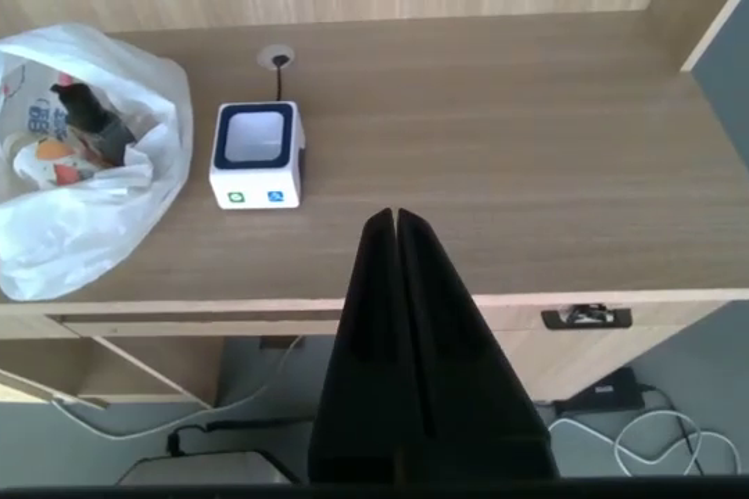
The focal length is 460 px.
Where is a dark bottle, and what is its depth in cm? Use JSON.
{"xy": [99, 126], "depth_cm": 47.5}
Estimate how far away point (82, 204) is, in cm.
42.6
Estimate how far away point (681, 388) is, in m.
1.11
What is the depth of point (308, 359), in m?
1.16
